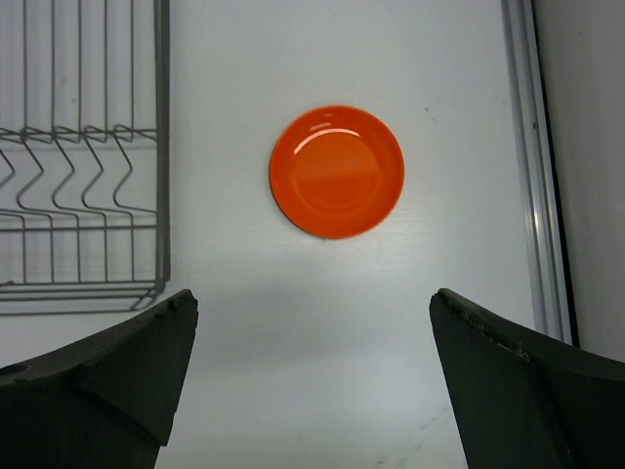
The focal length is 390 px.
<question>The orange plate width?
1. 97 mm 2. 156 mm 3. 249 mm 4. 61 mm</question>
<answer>2.</answer>
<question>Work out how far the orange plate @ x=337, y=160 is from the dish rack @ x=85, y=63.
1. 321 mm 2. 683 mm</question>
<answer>1.</answer>
